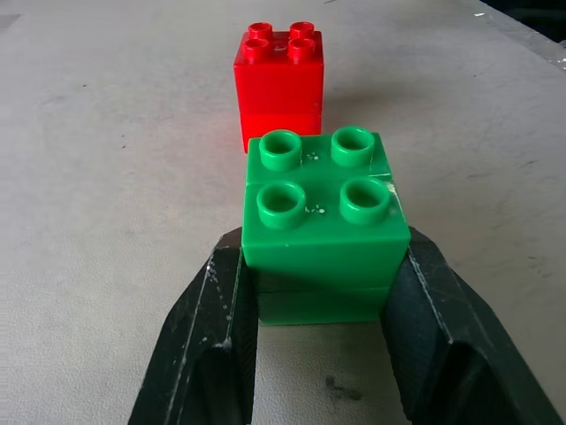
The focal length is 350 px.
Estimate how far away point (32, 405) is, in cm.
7.7
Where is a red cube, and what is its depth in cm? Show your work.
Position in the image: (279, 74)
Opposite edges: (235, 89), (323, 81)
Span in pixels = √((323 − 235)² + (89 − 81)²) = 88 px
True span ≈ 3.0 cm
Distance = focal length × true span ÷ span in pixels = 350 × 3.0 ÷ 88 = 11.9 cm
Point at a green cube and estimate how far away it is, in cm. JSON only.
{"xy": [322, 227], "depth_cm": 7.1}
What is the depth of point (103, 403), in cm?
7.7
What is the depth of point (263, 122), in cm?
13.5
